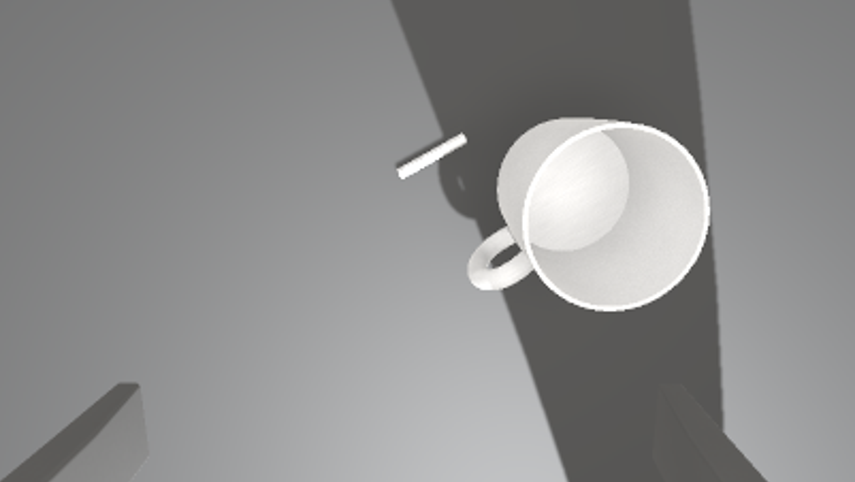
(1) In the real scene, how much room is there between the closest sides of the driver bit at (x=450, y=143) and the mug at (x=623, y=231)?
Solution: 0.9 inches
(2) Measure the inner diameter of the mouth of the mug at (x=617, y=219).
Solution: 3.2 inches
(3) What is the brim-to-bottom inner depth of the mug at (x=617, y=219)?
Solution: 3.3 inches
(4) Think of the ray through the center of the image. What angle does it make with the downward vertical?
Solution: 15°
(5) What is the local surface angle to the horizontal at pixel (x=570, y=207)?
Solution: 0°
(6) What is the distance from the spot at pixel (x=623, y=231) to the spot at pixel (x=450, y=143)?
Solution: 4.2 inches
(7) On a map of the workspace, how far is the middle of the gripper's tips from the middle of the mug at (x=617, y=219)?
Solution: 3.9 inches
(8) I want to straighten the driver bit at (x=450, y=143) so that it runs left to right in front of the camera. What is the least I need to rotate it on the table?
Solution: 29°
